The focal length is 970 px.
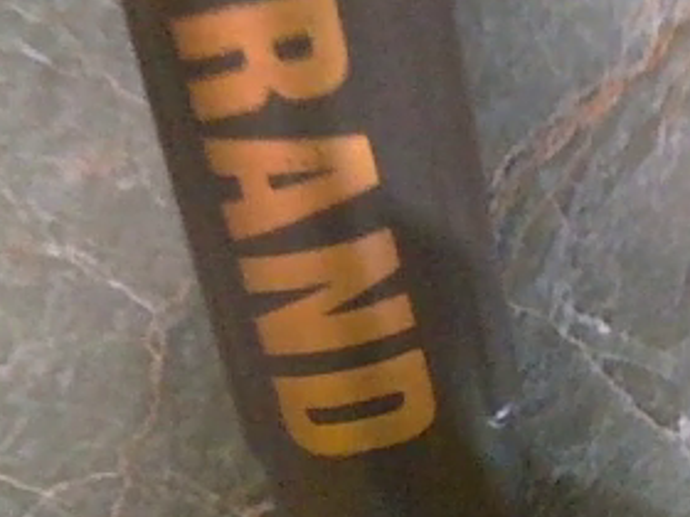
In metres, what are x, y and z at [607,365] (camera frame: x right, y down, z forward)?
(0.025, 0.010, 0.090)

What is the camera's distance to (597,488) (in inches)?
3.66

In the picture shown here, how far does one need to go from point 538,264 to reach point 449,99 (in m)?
0.030

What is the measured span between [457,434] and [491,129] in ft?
0.102

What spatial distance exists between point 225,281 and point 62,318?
3.7cm

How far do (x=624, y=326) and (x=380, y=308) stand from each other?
0.035 m

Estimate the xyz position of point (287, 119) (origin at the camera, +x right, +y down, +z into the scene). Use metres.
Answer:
(-0.003, -0.008, 0.059)

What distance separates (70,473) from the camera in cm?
10.0

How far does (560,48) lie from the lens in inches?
3.28

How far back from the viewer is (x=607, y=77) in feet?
0.274

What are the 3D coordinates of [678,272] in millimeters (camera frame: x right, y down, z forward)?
(31, 1, 86)

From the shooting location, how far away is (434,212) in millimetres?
63

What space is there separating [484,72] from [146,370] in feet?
0.140

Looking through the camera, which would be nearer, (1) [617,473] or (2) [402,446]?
(2) [402,446]

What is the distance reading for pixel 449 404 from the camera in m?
0.066

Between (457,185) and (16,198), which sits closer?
(457,185)

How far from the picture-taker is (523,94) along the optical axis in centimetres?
8.5

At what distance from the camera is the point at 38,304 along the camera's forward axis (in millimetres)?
96

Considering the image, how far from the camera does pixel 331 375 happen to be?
6.4 cm

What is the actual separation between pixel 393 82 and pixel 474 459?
2.7 cm

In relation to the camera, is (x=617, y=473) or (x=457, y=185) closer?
(x=457, y=185)
